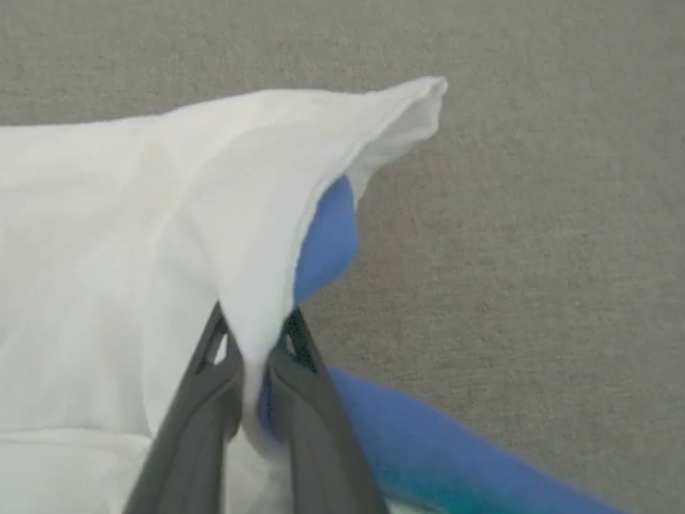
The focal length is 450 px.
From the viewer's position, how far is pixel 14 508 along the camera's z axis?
0.128 m

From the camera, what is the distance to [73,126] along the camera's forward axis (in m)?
0.193

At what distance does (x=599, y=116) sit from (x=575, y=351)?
13.9 cm

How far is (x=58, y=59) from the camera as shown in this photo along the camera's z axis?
0.739ft

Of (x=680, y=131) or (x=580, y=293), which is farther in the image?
(x=680, y=131)

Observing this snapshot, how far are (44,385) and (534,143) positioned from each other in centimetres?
25.6

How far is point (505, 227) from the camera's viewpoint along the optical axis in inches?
8.97

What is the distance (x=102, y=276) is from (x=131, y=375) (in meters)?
0.044

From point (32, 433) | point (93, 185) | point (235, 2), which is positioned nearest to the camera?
point (32, 433)

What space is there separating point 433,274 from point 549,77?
149mm

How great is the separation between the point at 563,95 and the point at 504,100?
0.036 meters

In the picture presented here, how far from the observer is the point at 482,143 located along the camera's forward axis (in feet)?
0.815

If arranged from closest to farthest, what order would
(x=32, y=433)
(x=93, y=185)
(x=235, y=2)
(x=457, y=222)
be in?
(x=32, y=433) < (x=93, y=185) < (x=457, y=222) < (x=235, y=2)

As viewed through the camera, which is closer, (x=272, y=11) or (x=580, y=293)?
(x=580, y=293)

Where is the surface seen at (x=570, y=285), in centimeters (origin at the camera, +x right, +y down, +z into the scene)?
(10.1, 1.3, 22.2)

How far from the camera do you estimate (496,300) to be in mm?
211

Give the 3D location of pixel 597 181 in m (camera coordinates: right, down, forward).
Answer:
(0.126, -0.037, 0.252)

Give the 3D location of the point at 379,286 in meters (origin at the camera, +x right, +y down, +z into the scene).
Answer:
(0.016, 0.013, 0.203)

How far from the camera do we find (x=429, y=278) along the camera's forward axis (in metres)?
0.209

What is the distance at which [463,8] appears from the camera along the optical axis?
0.301 m

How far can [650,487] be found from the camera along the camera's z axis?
19.2 cm

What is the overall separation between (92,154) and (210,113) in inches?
2.21
